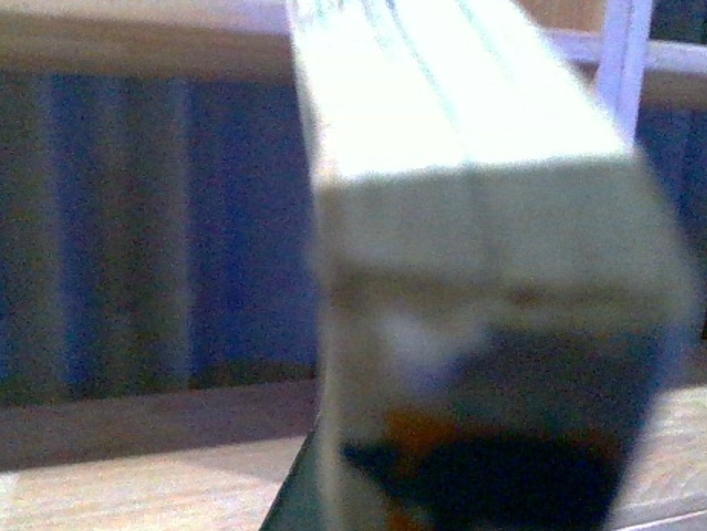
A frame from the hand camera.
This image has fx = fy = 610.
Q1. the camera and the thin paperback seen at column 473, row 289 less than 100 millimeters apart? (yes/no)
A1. Yes

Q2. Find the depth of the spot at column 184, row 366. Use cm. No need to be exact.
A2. 75 centimeters

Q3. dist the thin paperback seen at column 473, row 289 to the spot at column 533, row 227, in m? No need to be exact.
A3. 0.01 meters

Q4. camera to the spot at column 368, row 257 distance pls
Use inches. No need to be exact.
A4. 3 inches

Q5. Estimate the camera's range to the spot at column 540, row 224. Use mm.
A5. 67 millimeters

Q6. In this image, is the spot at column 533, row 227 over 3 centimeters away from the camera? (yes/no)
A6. Yes

